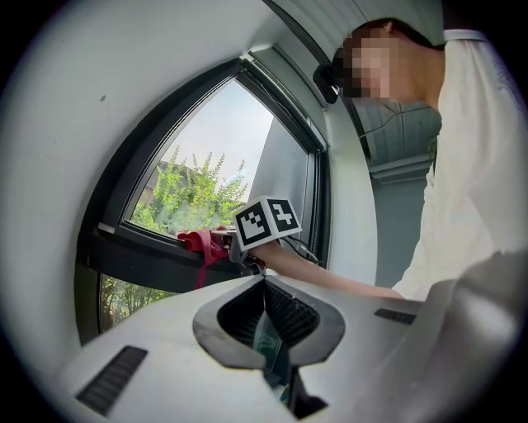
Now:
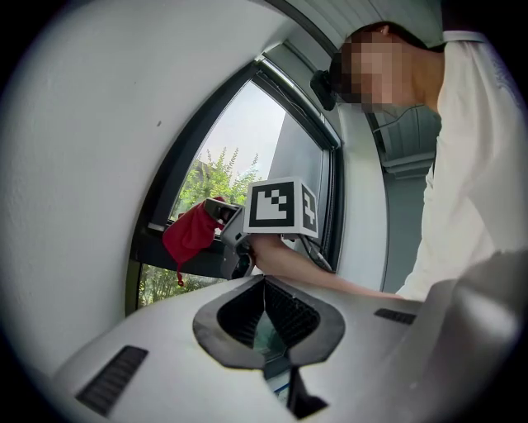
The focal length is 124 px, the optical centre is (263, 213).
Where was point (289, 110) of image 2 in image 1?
[274, 111]
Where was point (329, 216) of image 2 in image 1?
[316, 217]
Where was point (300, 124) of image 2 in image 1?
[286, 126]
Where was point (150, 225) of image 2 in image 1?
[100, 226]
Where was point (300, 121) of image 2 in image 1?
[286, 124]
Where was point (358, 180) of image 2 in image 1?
[345, 183]
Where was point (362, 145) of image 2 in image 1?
[349, 148]
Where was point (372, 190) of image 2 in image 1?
[360, 193]
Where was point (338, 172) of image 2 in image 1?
[324, 175]
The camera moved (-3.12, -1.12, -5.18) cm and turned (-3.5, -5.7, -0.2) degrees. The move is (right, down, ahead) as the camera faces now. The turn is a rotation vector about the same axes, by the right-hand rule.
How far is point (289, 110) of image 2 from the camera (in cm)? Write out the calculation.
Same point in image 1: (274, 111)
Lens distortion: too large to triangulate
Depth by eye ~ 57.8 cm
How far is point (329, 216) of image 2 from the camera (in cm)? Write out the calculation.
Same point in image 1: (316, 217)
Lens distortion: small
Corrected for the turn = (316, 217) rotated by (3.5, 5.7, 0.2) degrees = (331, 210)
Disparity in y = 210 - 216 = -6 px, too small to triangulate
Depth by eye ~ 62.5 cm
